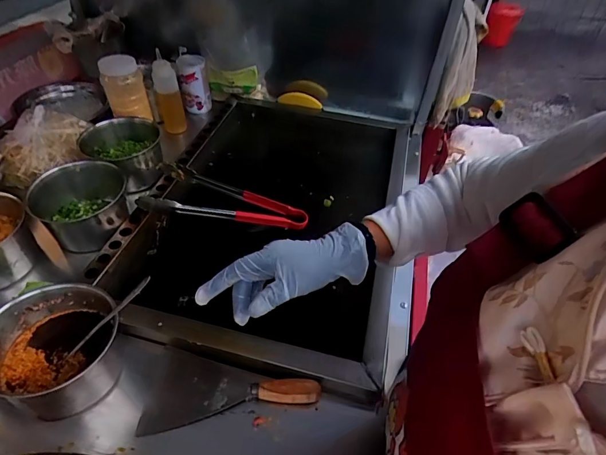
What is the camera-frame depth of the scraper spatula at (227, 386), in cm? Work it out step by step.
Opposite edges: (138, 422), (320, 386)
Actual size across the line of sight: about 23.6 cm
Size in the image = sqrt((320 - 138)^2 + (422 - 386)^2) = 186 px
Focal length: about 390 px
Depth = focal length * actual size / size in the image = 390 * 23.6 / 186 = 49.5 cm
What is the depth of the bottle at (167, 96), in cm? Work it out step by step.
Opposite edges: (157, 48), (176, 134)
Actual size across the line of sight: about 19.3 cm
Size in the image = sqrt((176 - 157)^2 + (134 - 48)^2) = 88 px
Depth = focal length * actual size / size in the image = 390 * 19.3 / 88 = 85.5 cm
